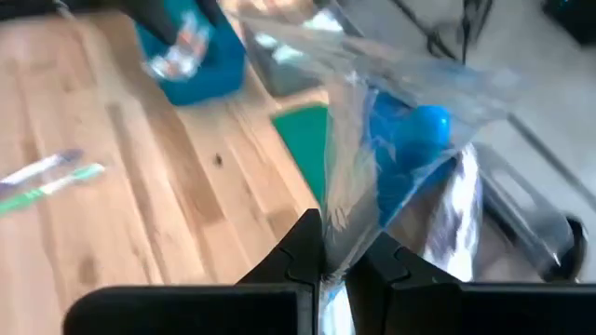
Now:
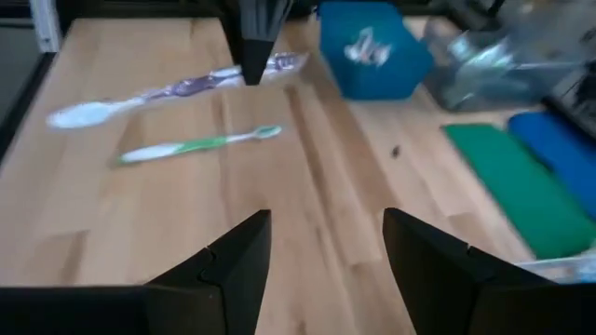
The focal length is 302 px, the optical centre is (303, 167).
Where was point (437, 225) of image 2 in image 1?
[255, 226]
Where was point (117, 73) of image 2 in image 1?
out of view
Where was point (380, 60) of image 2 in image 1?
[188, 73]
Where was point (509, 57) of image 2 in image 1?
[338, 21]
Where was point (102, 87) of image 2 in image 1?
out of view
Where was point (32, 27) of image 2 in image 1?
out of view
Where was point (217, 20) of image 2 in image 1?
[14, 21]
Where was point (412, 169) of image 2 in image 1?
[237, 173]
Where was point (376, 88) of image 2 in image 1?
[198, 92]
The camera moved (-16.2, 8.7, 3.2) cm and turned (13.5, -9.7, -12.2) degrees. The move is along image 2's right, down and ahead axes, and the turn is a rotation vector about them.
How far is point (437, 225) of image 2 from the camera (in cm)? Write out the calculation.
Same point in image 1: (255, 226)
Lens distortion: small
Without the rotation = (255, 226) rotated by (-13.5, 9.7, 12.2) degrees = (285, 296)
Shift in x = 285 - 437 = -152 px
Pixels from centre = 285 - 303 = -18 px
Depth = (focal length · move right - pixels from centre · move ahead) / shift = (302 · (-16.2) - (-18) · 3.2) / (-152) = (-4892.4 - (-57.6)) / (-152) = -4834.8 / (-152) = 31.8 cm
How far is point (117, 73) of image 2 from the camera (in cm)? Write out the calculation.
Same point in image 1: out of view, so can't triangulate
Estimated depth ≈ 42.9 cm
